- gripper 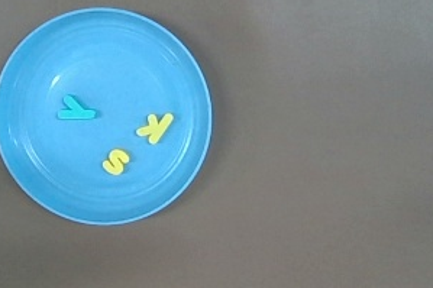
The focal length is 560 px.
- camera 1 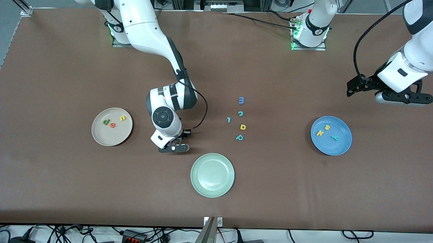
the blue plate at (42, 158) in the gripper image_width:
19.9 cm
